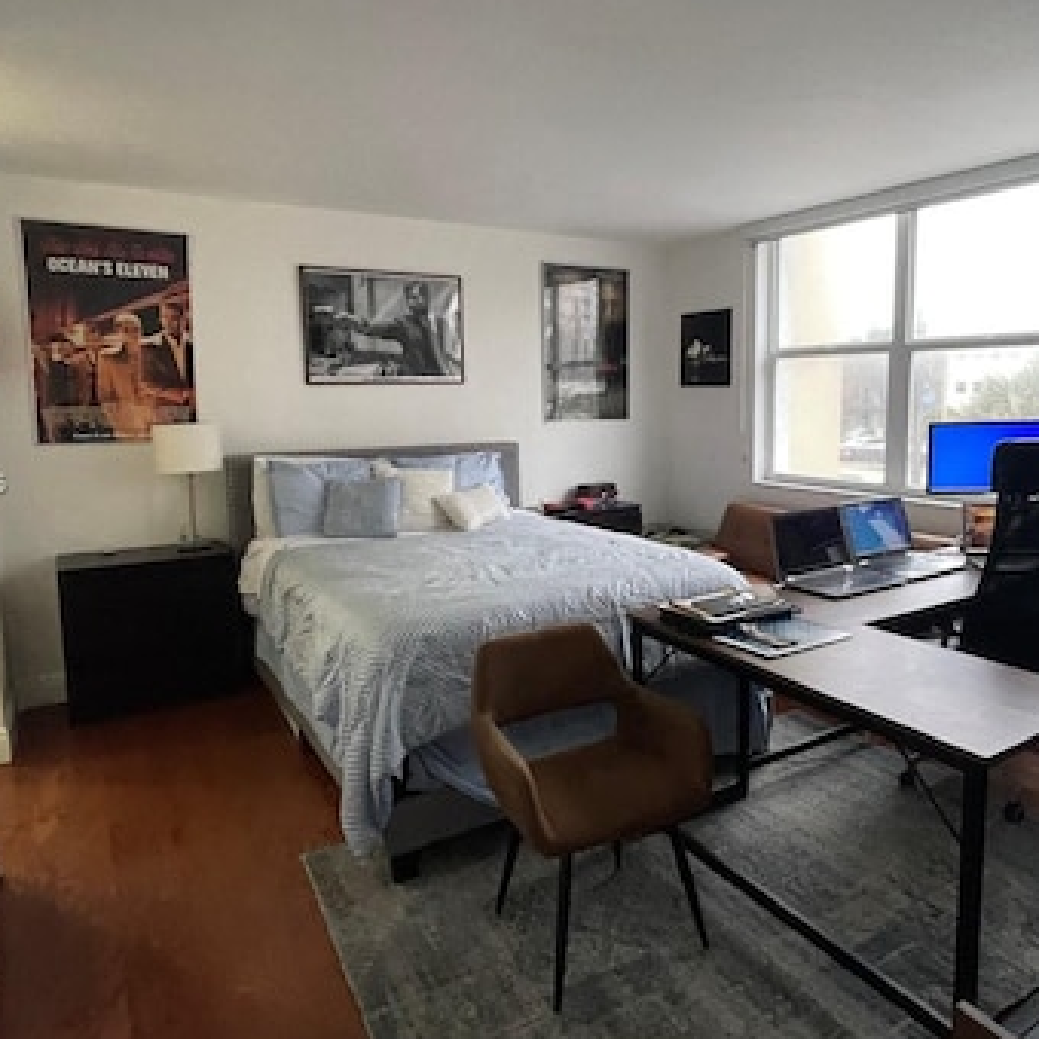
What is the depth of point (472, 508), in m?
4.125
